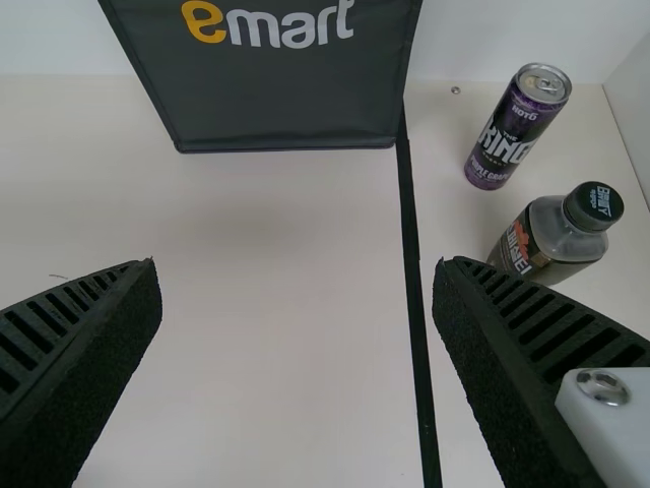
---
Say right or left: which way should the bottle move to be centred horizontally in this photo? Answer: left
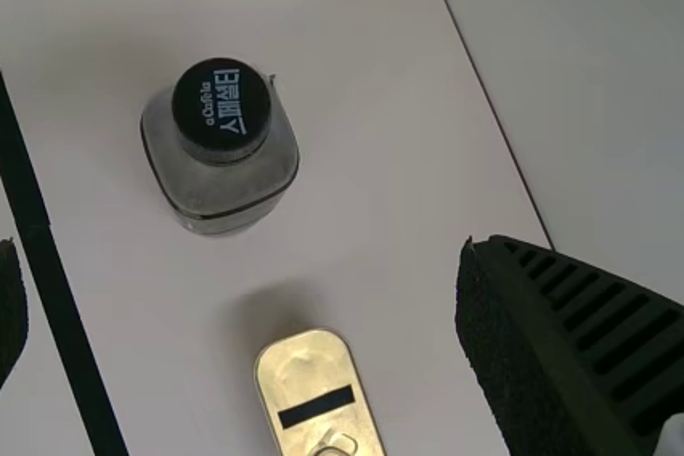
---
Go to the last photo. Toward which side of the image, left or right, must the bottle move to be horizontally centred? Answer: right
